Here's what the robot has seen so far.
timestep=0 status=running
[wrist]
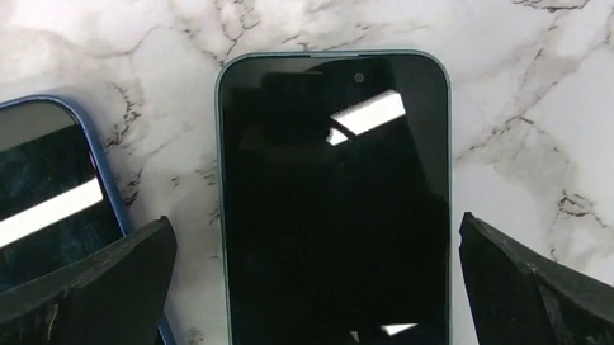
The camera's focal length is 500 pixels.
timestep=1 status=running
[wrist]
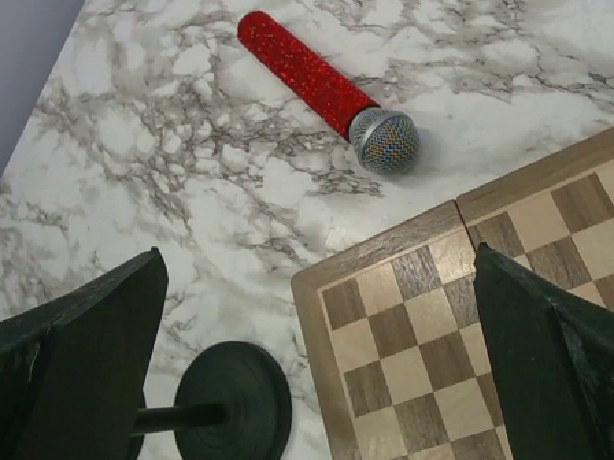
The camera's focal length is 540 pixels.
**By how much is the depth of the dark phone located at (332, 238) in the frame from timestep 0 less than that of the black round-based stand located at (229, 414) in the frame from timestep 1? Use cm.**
26.1

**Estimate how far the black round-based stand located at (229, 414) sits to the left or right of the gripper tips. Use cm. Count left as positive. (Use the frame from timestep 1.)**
8.0

